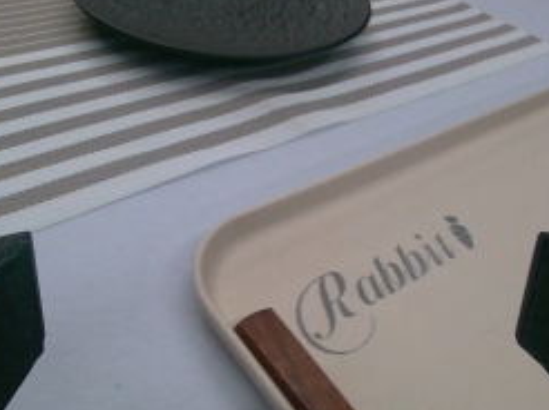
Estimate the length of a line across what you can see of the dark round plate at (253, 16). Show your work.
Physical size ~ 18.0 cm
Opposite edges: (92, 16), (369, 16)
Size in the image = 369 - 92 = 277 px
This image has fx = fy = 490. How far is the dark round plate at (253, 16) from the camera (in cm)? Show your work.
Depth = focal length * physical size / size in the image = 490 * 18.0 / 277 = 31.8 cm
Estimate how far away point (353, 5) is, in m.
0.341
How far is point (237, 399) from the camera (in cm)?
15.6
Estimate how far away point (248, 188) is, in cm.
22.9
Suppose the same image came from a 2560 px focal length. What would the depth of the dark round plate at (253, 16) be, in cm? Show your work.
Depth = focal length * physical size / size in the image = 2560 * 18.0 / 277 = 166.4 cm
